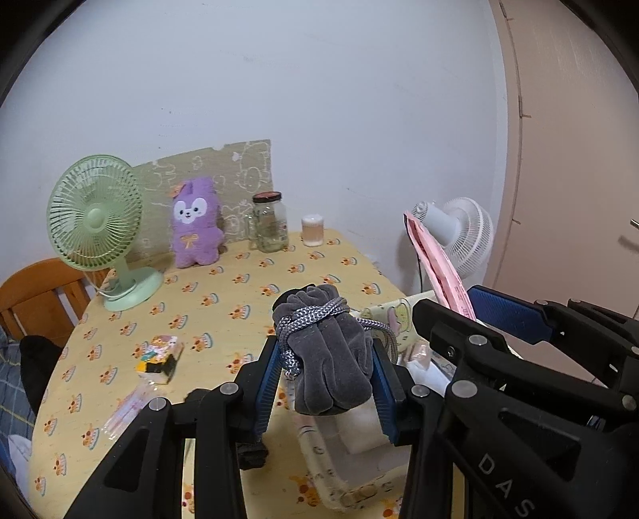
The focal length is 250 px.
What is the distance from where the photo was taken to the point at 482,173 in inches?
32.89

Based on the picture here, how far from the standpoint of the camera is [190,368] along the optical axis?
288mm

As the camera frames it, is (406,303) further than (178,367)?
No

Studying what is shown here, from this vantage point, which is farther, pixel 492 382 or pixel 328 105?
pixel 328 105

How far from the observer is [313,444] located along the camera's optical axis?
124 mm

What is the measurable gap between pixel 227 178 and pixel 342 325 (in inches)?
23.98

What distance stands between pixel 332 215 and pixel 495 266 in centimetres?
91.2

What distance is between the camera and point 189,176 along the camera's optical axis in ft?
1.760

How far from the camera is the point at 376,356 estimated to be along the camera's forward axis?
10.1 cm

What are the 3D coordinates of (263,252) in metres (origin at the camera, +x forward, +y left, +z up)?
(0.599, 0.146, 0.067)

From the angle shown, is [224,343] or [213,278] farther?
[213,278]

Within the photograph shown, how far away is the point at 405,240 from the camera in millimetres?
874

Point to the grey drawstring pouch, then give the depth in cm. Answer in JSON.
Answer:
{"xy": [328, 359], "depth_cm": 9.4}

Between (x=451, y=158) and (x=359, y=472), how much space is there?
3.218ft

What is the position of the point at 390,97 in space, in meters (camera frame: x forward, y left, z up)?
(0.590, -0.212, 0.566)

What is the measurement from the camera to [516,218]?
0.845m

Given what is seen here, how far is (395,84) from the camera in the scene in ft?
1.864

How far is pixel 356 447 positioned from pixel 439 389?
124mm
